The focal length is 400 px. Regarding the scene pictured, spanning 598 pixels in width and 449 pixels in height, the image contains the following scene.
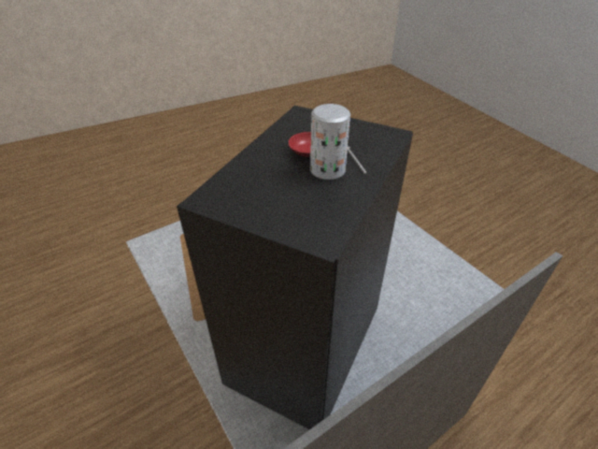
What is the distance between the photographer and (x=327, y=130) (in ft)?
2.220

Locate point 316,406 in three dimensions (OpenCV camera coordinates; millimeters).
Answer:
(39, 409, 909)

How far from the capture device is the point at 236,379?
1.028 m

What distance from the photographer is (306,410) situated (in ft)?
3.107

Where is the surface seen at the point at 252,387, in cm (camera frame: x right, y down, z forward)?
(-11.6, 40.9, 101.4)

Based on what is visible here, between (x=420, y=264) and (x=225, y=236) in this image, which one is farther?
(x=420, y=264)

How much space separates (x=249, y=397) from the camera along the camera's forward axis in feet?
3.478

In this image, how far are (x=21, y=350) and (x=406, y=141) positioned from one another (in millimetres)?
2192

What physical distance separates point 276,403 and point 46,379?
4.979 ft

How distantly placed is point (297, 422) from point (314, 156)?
2.238 feet

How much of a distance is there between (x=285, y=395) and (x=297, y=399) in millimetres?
33

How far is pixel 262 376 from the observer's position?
0.947 m

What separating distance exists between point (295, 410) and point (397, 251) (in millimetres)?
717

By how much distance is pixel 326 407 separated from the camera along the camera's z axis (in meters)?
0.936

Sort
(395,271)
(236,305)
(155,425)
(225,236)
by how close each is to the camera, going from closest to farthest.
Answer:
(225,236), (236,305), (395,271), (155,425)

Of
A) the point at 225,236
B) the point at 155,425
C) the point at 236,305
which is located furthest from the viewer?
the point at 155,425

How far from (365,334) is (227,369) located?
429mm

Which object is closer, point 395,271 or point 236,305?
point 236,305

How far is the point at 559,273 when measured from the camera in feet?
8.018

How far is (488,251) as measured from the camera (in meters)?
2.588

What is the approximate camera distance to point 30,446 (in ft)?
5.629

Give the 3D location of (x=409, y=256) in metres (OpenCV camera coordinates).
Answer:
(0.400, 0.116, 1.459)

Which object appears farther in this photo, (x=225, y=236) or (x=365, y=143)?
(x=365, y=143)
